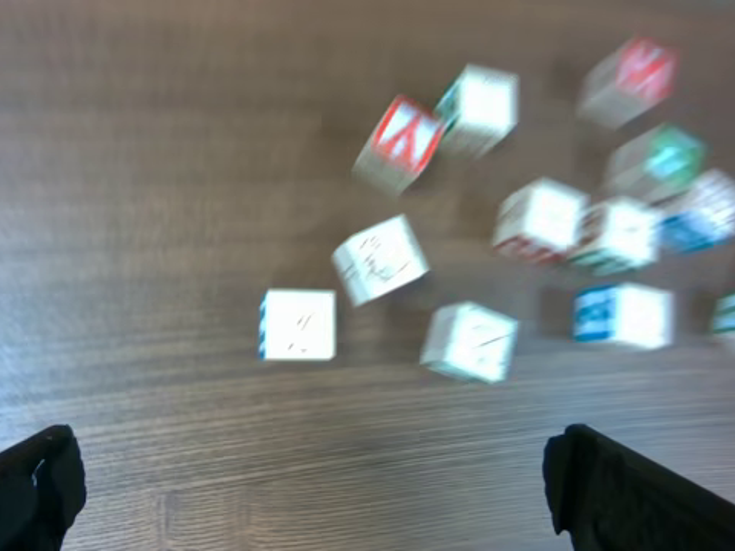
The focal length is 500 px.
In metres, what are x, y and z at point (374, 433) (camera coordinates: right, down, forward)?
(0.003, 0.078, 0.244)

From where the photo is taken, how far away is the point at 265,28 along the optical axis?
10.51 inches

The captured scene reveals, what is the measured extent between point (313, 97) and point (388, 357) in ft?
0.473

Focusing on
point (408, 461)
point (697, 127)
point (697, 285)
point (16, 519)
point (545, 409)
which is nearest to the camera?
point (16, 519)

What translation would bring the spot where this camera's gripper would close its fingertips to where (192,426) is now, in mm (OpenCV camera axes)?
(-71, 35, 127)

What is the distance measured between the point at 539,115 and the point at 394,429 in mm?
202

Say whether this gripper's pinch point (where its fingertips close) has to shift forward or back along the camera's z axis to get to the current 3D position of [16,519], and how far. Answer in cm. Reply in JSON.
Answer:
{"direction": "back", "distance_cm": 2.2}

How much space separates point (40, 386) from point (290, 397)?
0.366 ft

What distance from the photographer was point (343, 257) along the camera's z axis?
23.7 centimetres

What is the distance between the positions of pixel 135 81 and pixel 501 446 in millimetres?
264

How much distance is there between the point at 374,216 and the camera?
0.868 ft

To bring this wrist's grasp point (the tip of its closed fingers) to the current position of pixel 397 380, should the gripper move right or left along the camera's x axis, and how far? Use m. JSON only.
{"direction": "right", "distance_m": 0.024}

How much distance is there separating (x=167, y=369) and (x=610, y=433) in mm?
235

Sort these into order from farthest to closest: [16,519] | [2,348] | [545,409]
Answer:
1. [545,409]
2. [2,348]
3. [16,519]

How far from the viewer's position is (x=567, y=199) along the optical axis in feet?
0.864

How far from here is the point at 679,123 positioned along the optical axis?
1.098 feet

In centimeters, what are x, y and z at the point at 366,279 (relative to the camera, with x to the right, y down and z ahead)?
(-0.1, 0.2, 22.8)

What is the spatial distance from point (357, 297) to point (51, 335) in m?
0.142

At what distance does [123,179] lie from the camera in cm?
23.2

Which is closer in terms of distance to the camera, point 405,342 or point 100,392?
point 100,392

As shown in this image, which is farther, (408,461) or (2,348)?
(408,461)

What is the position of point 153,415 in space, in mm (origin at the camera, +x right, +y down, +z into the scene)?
(-97, 64, 218)

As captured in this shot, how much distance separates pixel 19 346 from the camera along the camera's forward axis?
0.679ft

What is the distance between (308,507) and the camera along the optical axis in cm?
23.0

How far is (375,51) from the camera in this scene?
0.283 m

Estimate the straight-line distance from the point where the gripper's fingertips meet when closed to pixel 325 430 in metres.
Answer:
0.149

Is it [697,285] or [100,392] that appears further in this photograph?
[697,285]
